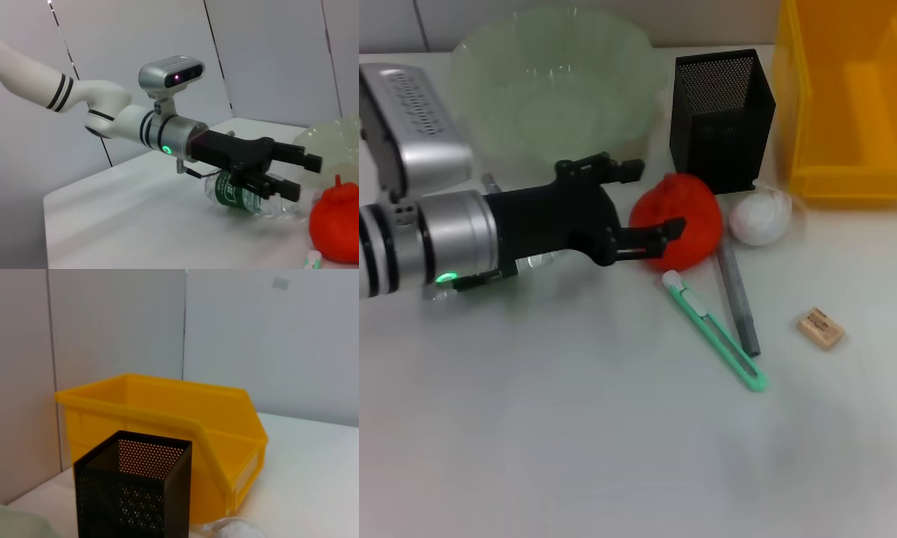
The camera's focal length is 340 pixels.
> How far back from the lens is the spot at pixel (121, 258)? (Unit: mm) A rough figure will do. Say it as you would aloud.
Five hundred millimetres.
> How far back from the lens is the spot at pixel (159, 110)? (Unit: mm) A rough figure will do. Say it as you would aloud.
Four hundred seventy-six millimetres.
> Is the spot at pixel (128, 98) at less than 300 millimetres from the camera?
Nope.
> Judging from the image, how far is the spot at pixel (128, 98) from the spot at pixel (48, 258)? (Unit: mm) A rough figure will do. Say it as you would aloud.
Two hundred ninety-five millimetres.
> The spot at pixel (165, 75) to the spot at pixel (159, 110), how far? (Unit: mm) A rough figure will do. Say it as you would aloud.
Sixty-five millimetres.
